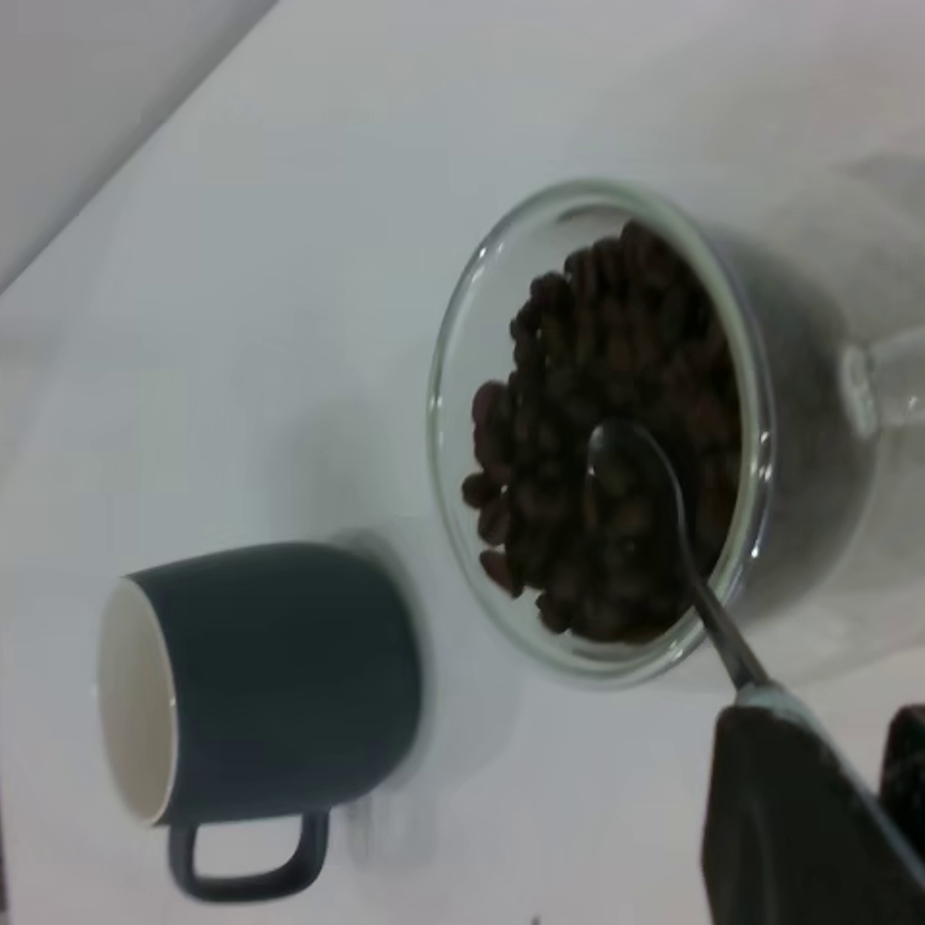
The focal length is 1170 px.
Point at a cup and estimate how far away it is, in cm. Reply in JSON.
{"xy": [261, 675], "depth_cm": 35.9}
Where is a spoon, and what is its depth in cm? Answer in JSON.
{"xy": [615, 438], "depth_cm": 21.2}
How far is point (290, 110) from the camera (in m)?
0.461
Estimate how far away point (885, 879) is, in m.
0.090
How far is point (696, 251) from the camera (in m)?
0.179
